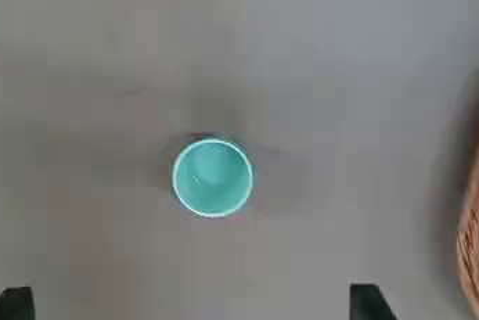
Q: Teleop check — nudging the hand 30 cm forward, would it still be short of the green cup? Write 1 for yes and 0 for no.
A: 1
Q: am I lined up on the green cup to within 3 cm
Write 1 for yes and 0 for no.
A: 0
